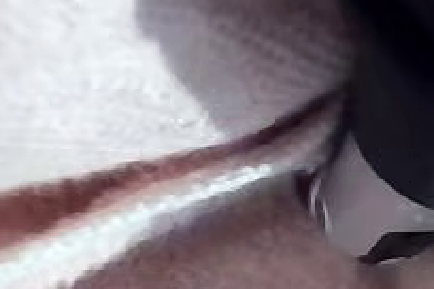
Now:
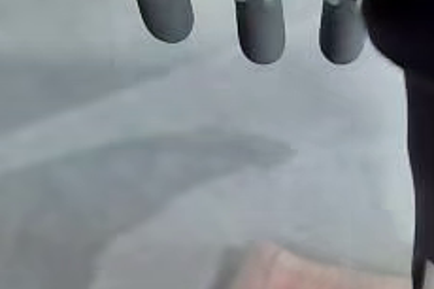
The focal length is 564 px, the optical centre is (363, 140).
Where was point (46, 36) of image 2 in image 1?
out of view
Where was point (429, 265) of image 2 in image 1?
on the gripper
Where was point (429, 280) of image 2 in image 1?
on the gripper
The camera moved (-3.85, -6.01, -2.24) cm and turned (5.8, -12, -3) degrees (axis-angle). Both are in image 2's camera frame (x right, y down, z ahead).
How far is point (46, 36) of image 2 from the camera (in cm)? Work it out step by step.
Match in image 1: out of view, so can't triangulate
Depth ≈ 22.7 cm
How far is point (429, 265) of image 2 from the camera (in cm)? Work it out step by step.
Match in image 1: it moves with the camera, so can't triangulate
Depth ≈ 7.5 cm
